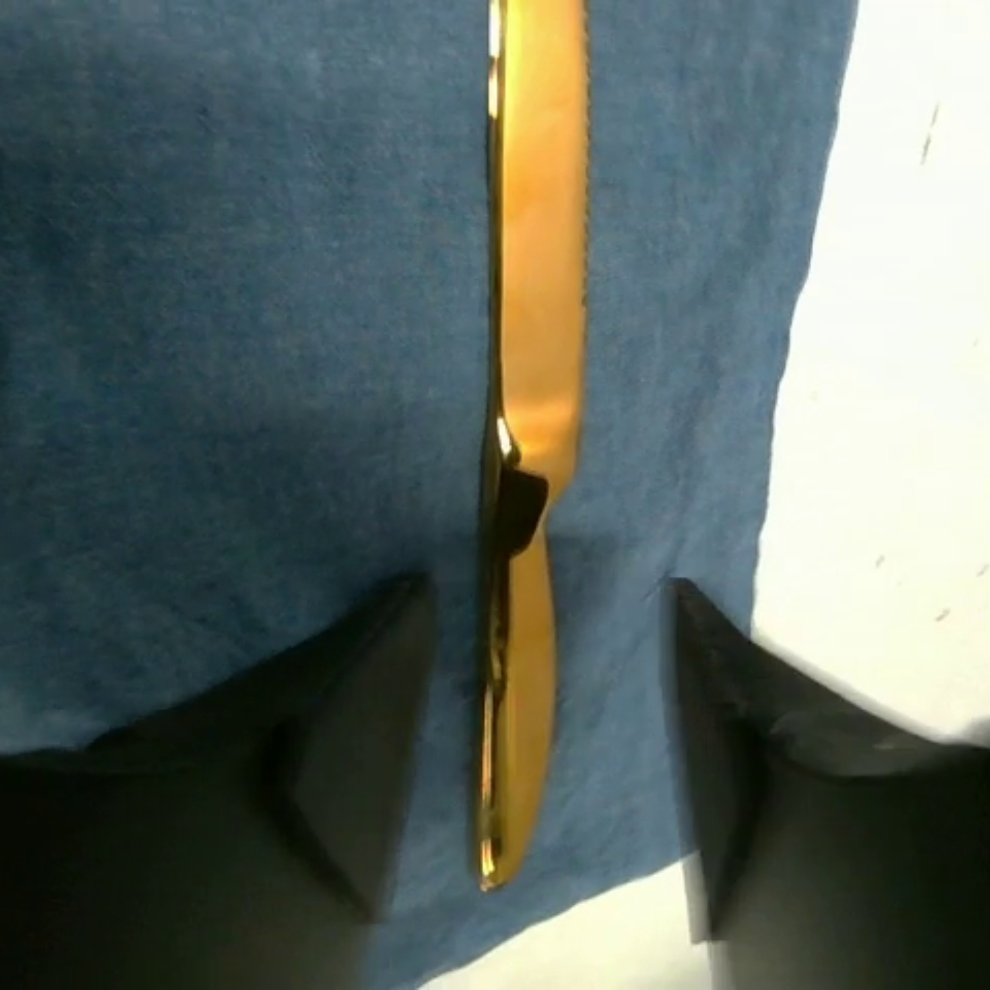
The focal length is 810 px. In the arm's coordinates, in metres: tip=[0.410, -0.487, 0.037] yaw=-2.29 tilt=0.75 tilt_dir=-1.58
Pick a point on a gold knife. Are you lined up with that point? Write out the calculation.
Gold knife: at (541, 310)
Going straight down, the gripper lands at: (517, 573)
Offset right in the image ≈ 0.005 m
Offset up in the image ≈ 0.050 m
Image right, in the arm's axes = (cos(yaw), sin(yaw)) = (cos(-2.29), sin(-2.29)) = (-0.659, -0.752)
Image up, in the arm's axes = (-sin(yaw), cos(yaw)) = (0.752, -0.659)
Move = offset right × image right + offset up × image up = 0.005 × (-0.659, -0.752) + 0.050 × (0.752, -0.659) = (0.034, -0.037) m
Goal = tip + move = (0.410, -0.487) + (0.034, -0.037) = (0.444, -0.524) m
Length of the move = √(0.034² + (-0.037)²) = 0.050 m
Lined up (within 0.02 m)? 0.050 ≥ 0.02, so no
